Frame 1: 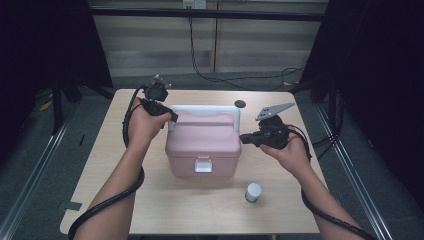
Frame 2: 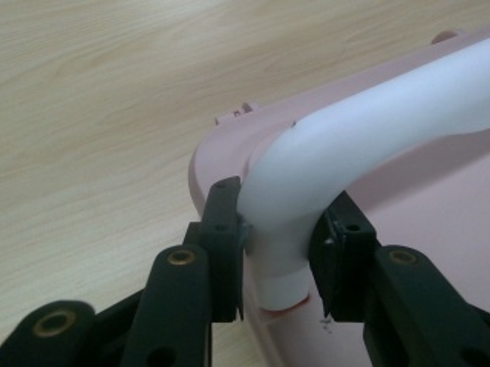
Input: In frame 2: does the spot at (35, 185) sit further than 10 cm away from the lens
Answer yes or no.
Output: Yes
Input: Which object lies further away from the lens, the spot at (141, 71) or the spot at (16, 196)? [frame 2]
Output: My answer is the spot at (141, 71).
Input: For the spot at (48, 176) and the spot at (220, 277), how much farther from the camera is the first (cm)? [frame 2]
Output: Around 19.7 cm deeper.
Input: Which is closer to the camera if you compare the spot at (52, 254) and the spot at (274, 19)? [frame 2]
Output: The spot at (52, 254) is in front.
